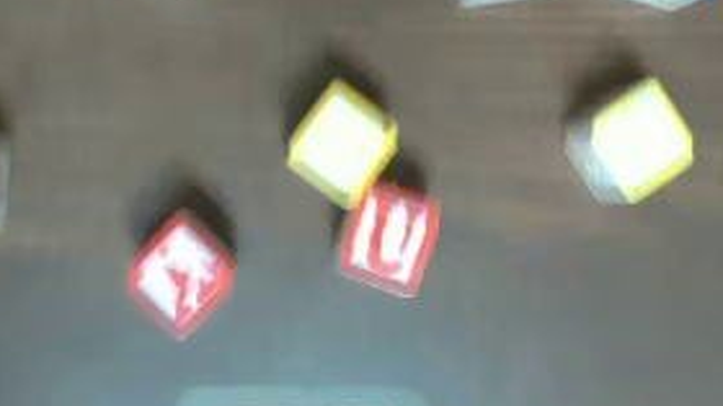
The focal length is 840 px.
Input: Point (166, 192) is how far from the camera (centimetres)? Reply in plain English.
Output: Point (166, 192) appears at a camera distance of 32.5 cm.
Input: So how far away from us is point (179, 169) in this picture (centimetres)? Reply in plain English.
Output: The distance from the camera to point (179, 169) is 32.6 cm.
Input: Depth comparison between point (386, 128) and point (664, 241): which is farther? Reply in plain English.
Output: Of point (386, 128) and point (664, 241), the one farther from the camera is point (664, 241).
